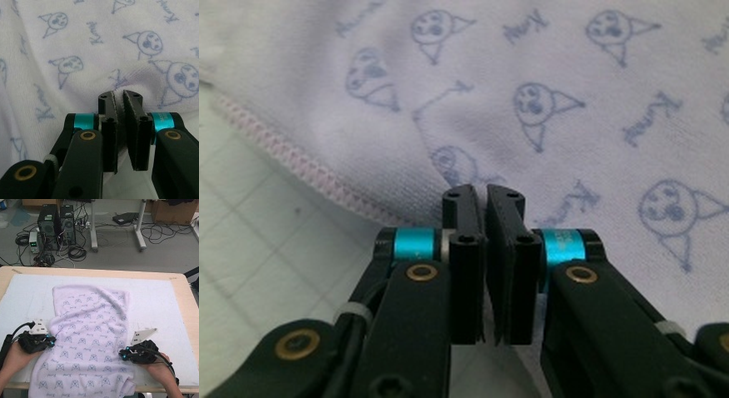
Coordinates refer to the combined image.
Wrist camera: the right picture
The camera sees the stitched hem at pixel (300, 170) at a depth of 0.102m.
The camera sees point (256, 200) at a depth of 0.124m.
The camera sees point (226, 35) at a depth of 0.155m.
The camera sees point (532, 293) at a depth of 0.079m.
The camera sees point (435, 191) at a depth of 0.102m.
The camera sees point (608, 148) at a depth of 0.123m.
